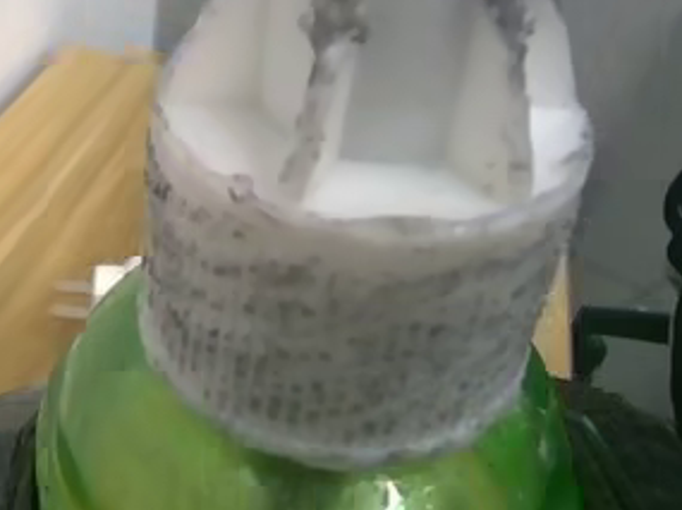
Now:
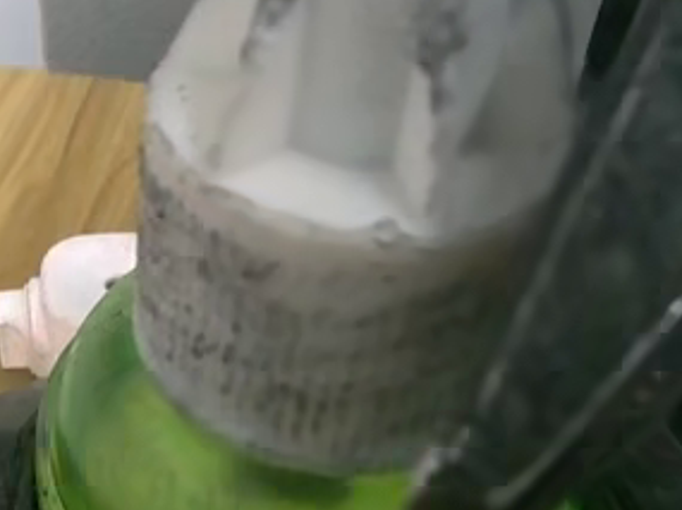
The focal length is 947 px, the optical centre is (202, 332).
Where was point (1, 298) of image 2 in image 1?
[101, 270]
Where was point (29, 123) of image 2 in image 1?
[139, 109]
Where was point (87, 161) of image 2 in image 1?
hidden
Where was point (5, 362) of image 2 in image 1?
hidden
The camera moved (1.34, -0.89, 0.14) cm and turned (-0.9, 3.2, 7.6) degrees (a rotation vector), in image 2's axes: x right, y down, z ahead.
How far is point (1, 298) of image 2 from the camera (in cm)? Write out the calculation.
Same point in image 1: (101, 270)
Lens distortion: small
With the camera's turn undone = (101, 270) rotated by (0.9, -3.2, -7.6) degrees = (39, 272)
Disparity in x = 39 - 1 = 38 px
Pixels from centre = 39 - 202 = -163 px
Depth = (focal length · move right - pixels from centre · move ahead) / disparity = (947 · 1.34 - (-163) · 0.14) / 38 = (1268.98 - (-22.82)) / 38 = 1291.8 / 38 = 34.0 cm
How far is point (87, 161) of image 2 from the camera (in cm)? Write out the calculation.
Same point in image 1: hidden, so can't triangulate
Estimated depth ≈ 45.6 cm
